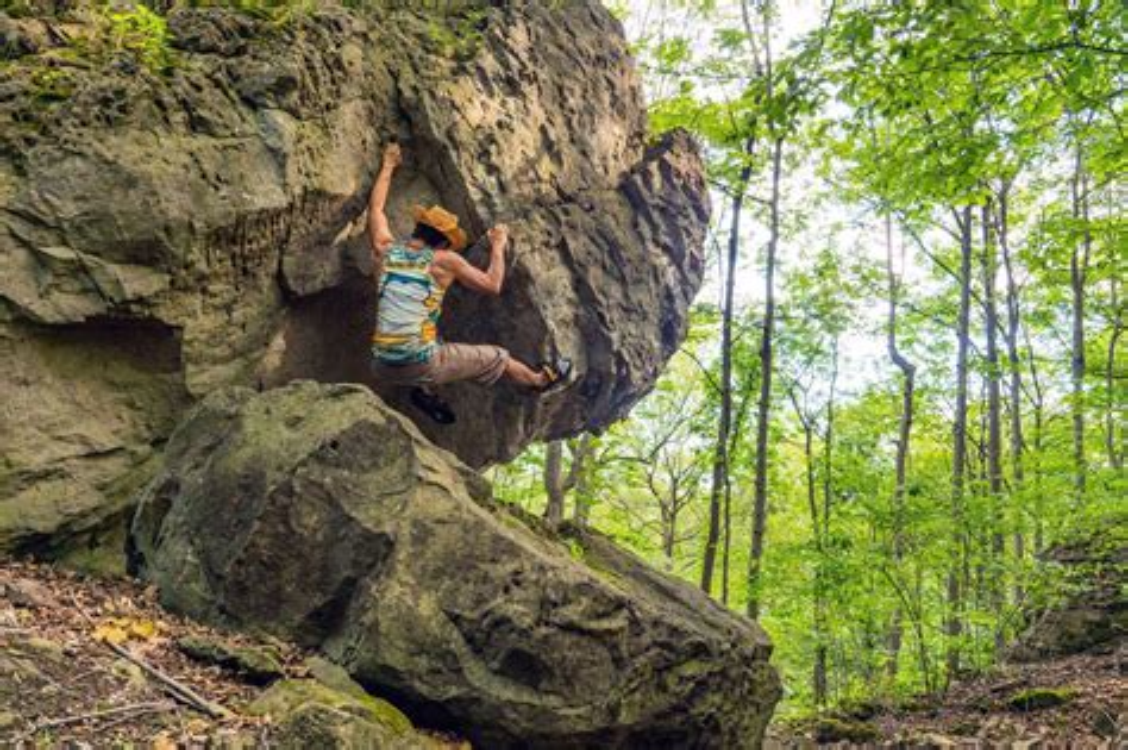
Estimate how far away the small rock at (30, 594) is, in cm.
489.1
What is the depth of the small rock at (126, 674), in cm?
428.1
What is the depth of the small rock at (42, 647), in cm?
419.3
